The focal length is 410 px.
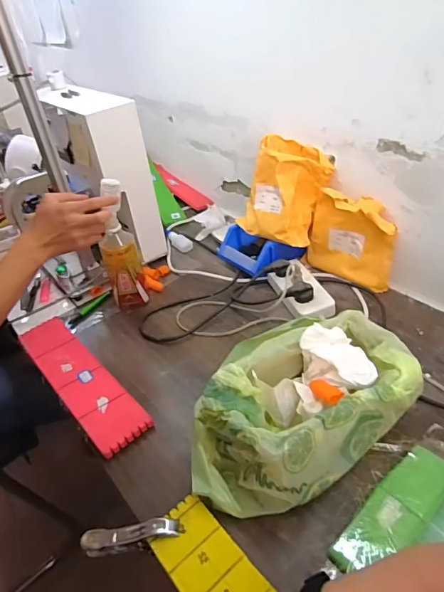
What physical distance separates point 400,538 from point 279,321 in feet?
1.245

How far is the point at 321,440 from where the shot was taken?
1.489 ft

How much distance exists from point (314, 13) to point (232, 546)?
2.578 ft

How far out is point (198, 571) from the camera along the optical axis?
43.1 cm

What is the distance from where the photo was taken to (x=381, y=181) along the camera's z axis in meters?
0.708

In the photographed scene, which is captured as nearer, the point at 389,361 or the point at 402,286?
the point at 389,361

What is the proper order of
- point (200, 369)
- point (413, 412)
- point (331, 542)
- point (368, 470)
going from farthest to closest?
point (200, 369) > point (413, 412) > point (368, 470) > point (331, 542)

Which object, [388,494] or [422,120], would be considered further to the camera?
[422,120]

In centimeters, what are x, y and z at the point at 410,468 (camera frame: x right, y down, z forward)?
(22.8, 20.9, 49.2)

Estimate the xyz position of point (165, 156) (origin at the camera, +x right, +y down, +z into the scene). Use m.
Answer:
(-0.171, -0.420, 1.229)

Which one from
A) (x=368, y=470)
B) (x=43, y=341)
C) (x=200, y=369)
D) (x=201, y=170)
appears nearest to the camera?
(x=368, y=470)

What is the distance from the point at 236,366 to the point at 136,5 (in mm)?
993

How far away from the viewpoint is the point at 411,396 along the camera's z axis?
50.3 cm

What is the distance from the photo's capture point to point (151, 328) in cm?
76.4

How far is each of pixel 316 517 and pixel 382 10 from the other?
0.690m

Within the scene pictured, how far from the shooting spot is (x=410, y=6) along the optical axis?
555 mm

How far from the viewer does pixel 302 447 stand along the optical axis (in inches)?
17.17

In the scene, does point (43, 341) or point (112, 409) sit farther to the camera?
point (43, 341)

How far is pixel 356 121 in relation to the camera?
0.690 m

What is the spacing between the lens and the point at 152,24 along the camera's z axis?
1.011 m

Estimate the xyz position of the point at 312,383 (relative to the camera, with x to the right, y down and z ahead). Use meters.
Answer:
(0.119, 0.116, 0.535)

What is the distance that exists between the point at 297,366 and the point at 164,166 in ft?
2.915

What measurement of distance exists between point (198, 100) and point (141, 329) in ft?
1.994
